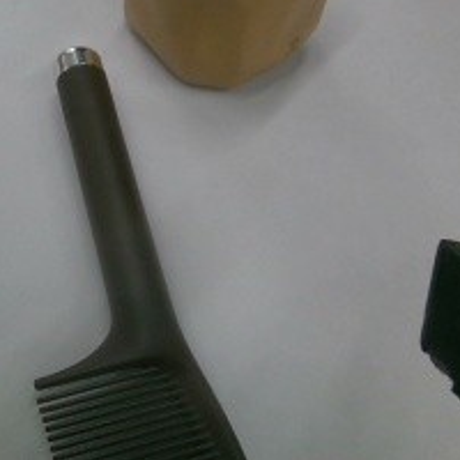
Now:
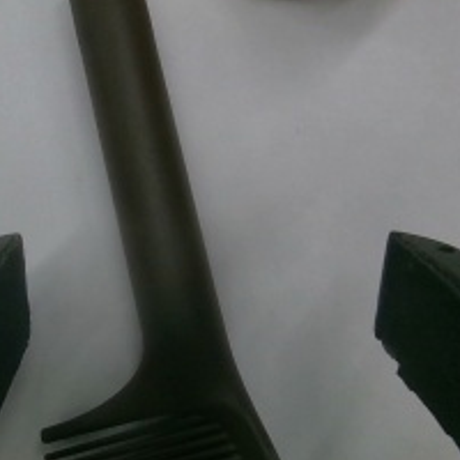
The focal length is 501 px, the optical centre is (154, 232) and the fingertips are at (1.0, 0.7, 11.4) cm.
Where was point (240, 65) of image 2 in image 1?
[181, 135]
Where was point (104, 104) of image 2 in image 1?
[81, 155]
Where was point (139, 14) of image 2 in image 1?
[105, 98]
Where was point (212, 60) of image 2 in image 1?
[160, 132]
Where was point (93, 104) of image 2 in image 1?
[74, 158]
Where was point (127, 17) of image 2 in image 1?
[97, 99]
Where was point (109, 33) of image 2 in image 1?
[84, 109]
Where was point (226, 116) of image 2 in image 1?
[172, 168]
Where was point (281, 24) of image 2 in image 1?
[211, 108]
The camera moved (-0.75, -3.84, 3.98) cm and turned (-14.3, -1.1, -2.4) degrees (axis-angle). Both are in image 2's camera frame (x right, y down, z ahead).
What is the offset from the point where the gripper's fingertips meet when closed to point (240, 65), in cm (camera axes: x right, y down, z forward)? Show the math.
In image 1: (181, 135)
Lens distortion: small
With the camera's turn undone = (181, 135) rotated by (14.3, 1.1, 2.4) degrees = (201, -3)
Shift in y = -3 - 65 = -68 px
Pixels from centre = -3 - 232 = -235 px
Depth = (focal length × move down - pixels from centre × move ahead) / shift = (501 × (-3.84) - (-235) × 3.98) / (-68) = (-1923.84 - (-935.3)) / (-68) = -988.54 / (-68) = 14.5 cm
Right of the camera = (x - centre x) × depth / focal length = (240 - 154) × 14.5 / 501 = 2.5 cm
Down from the camera = (y - centre y) × depth / focal length = (65 - 232) × 14.5 / 501 = -4.8 cm
Offset = (right, down, depth) - fingertips = (2.5, -4.8, 14.5) - (1.0, 0.7, 11.4) = (1.5, -5.5, 3.1) cm
Is that point where the fingertips would close? no
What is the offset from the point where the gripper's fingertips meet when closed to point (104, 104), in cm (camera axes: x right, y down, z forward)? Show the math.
In image 1: (81, 155)
Lens distortion: small
With the camera's turn undone = (81, 155) rotated by (14.3, 1.1, 2.4) degrees = (92, 16)
Shift in y = 16 - 104 = -88 px
Pixels from centre = 16 - 232 = -216 px
Depth = (focal length × move down - pixels from centre × move ahead) / shift = (501 × (-3.84) - (-216) × 3.98) / (-88) = (-1923.84 - (-859.68)) / (-88) = -1064.16 / (-88) = 12.1 cm
Right of the camera = (x - centre x) × depth / focal length = (104 - 154) × 12.1 / 501 = -1.2 cm
Down from the camera = (y - centre y) × depth / focal length = (104 - 232) × 12.1 / 501 = -3.1 cm
Offset = (right, down, depth) - fingertips = (-1.2, -3.1, 12.1) - (1.0, 0.7, 11.4) = (-2.2, -3.8, 0.7) cm
Is that point where the fingertips would close? no
